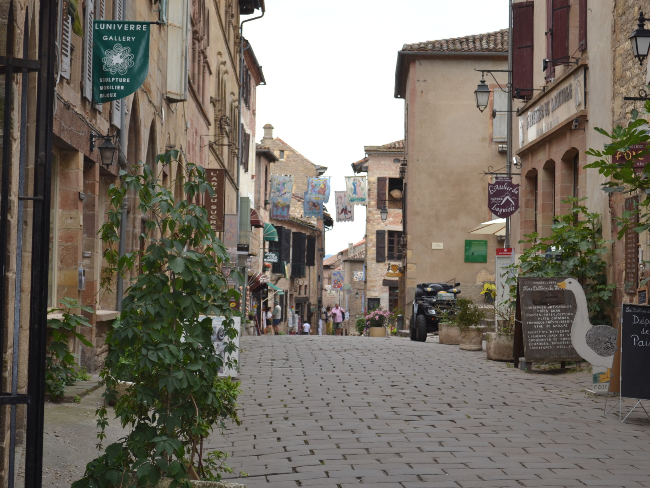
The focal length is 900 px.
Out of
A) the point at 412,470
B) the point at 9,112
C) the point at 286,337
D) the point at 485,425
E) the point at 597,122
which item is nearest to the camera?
the point at 9,112

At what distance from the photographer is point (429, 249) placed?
3150 centimetres

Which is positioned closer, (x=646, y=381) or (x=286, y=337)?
(x=646, y=381)

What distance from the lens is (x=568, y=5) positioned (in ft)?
52.7

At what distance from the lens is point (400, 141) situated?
5354cm

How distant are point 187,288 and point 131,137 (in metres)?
9.65

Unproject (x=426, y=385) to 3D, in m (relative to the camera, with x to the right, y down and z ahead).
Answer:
(1.18, 1.64, 10.48)

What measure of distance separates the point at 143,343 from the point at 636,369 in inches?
218

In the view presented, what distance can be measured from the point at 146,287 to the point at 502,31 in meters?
31.3

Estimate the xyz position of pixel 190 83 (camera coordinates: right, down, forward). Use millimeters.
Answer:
(-3015, -3612, 20291)

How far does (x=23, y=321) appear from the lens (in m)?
5.30

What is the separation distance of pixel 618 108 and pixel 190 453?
9767mm

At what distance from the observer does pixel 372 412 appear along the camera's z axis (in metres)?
8.28

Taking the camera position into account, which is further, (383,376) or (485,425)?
(383,376)

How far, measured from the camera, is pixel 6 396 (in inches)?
140

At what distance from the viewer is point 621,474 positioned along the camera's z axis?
5768 millimetres

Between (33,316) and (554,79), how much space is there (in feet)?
48.0

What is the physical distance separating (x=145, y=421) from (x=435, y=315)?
17634 millimetres

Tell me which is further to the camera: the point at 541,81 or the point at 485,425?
the point at 541,81

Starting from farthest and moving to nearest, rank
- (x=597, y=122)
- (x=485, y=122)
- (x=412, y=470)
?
(x=485, y=122) > (x=597, y=122) > (x=412, y=470)

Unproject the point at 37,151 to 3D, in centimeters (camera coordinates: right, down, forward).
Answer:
(-116, -37, 365)

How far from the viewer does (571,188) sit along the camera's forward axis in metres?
16.5

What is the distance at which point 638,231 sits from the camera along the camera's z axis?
22.1 feet
